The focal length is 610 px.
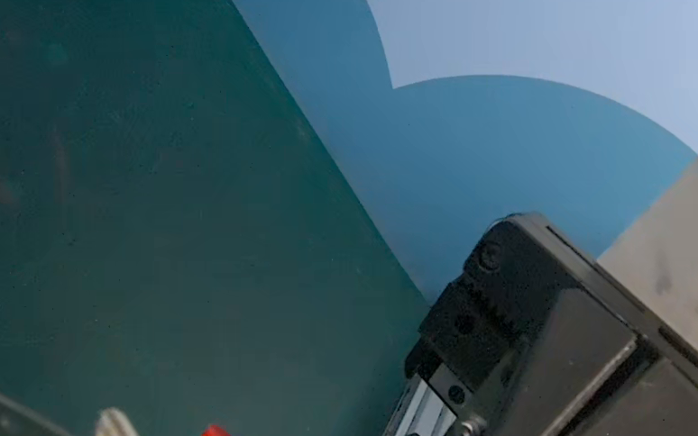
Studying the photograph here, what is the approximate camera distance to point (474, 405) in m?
0.178

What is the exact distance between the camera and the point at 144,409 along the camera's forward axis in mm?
391

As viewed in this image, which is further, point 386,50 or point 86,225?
point 386,50

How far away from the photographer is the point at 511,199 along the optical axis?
2.198ft

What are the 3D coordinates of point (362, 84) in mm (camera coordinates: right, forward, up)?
(16, 676, 130)

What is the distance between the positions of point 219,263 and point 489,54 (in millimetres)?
334

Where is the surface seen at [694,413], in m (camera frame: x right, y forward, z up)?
(0.080, 0.133, -0.042)

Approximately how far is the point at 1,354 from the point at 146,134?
0.198m

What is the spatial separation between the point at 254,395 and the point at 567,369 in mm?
361

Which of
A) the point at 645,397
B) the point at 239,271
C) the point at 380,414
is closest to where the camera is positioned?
the point at 645,397

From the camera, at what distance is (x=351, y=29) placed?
0.658 m

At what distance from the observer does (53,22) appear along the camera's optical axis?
0.465 metres

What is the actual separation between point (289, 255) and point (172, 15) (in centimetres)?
22.5

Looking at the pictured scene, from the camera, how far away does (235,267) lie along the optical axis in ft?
1.644

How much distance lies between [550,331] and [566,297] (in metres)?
0.012

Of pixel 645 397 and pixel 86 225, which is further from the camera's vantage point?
pixel 86 225

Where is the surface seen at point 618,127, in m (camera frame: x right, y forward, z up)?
(0.268, 0.602, 0.079)

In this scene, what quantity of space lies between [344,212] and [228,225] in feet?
0.549

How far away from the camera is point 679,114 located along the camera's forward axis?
578 mm

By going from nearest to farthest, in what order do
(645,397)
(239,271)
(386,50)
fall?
(645,397) → (239,271) → (386,50)

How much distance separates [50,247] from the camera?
1.281 ft

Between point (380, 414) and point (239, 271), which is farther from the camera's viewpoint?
point (380, 414)

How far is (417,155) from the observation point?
0.687 m
